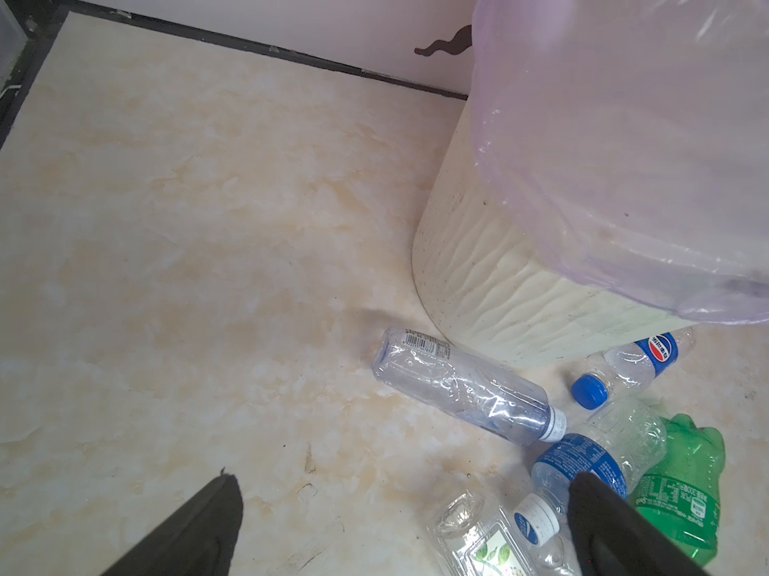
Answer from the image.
- If a caption for this image read 'the white cap at (536, 519) is on the right, the green bottle at (675, 497) is on the left', would the caption contain an error?
= yes
- Suppose a detector swapped the horizontal pixel positions of the white-capped bottle at (428, 369) and the green bottle at (675, 497), with x growing rightward. Would the x-value it gives the green bottle at (675, 497) be too small or too large?
= too small
- Scanning the photo from top to bottom, which of the white cap at (536, 519) or the white-capped bottle at (428, 369) would you reach last?
= the white cap
- Would shoving the cream ribbed plastic bin at (518, 315) rightward bring it closer to the middle of the picture?
= no
- Which way, right or left, should the cream ribbed plastic bin at (518, 315) be pushed, as seen from the camera, to bring it to the middle of the picture?
= left
